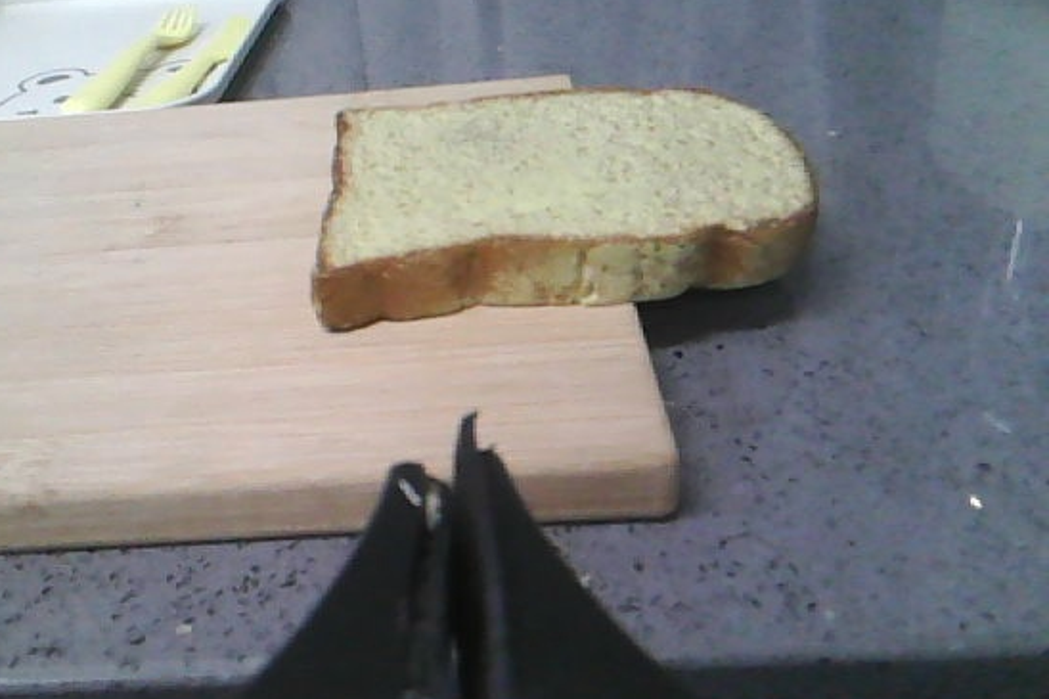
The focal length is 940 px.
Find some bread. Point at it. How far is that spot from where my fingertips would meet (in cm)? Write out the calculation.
Where the fingertips would meet: at (454, 531), depth ≈ 11.7 cm
Bread: at (554, 198), depth ≈ 27.0 cm
Ahead = object depth - fingertip depth = 27.0 - 11.7 = 15.3 cm
Right of the fingertips ≈ 3.3 cm
Down from the fingertips ≈ -5.3 cm
Total distance = √(ahead² + right² + down²) = √(15.3² + 3.3² + (-5.3)²) = 16.5 cm
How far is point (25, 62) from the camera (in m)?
0.543
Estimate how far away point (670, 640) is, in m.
0.177
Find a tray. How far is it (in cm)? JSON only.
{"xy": [12, 50], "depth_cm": 56.5}
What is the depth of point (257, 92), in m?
0.474
